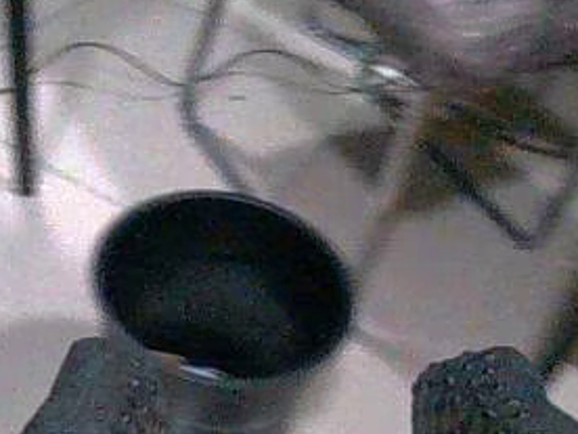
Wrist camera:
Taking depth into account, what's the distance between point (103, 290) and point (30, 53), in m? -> 0.387 m
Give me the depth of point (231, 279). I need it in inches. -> 34.5 in
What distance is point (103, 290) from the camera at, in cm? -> 74.3 cm
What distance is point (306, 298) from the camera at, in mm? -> 841 mm
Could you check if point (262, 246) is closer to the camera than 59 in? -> Yes
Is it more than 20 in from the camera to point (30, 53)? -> Yes
